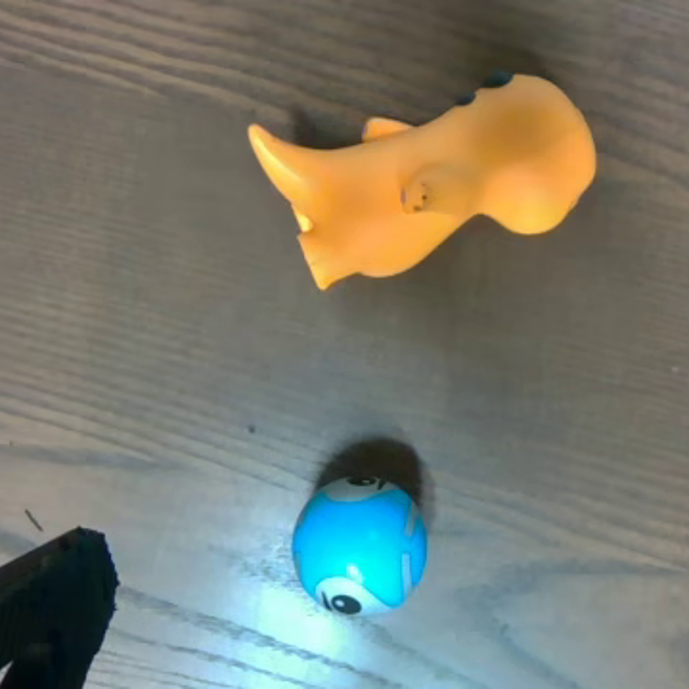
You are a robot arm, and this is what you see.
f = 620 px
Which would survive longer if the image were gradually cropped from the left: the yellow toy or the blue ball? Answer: the yellow toy
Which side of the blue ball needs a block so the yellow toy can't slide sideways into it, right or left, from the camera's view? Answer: right
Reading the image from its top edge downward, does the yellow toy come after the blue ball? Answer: no
